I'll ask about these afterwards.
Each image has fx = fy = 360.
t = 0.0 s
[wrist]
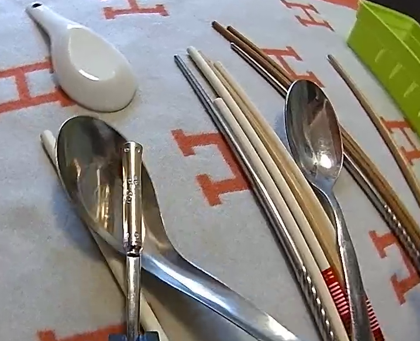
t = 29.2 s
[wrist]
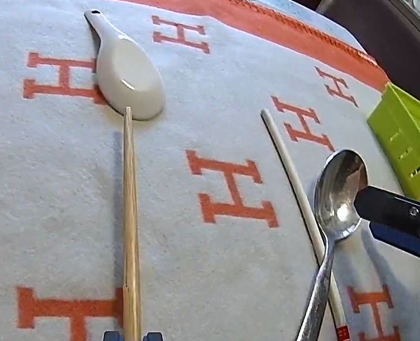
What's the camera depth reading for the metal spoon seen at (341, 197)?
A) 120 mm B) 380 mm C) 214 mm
C
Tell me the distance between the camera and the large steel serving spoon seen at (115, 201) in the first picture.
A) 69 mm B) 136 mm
B
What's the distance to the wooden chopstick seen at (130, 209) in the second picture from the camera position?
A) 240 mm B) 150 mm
B
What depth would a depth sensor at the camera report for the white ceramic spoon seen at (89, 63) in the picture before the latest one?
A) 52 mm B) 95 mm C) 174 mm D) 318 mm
C
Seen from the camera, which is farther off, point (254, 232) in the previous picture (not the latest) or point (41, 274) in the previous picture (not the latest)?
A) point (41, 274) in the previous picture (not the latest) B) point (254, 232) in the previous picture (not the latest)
B
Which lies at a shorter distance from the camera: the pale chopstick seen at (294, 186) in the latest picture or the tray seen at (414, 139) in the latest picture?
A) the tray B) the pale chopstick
B
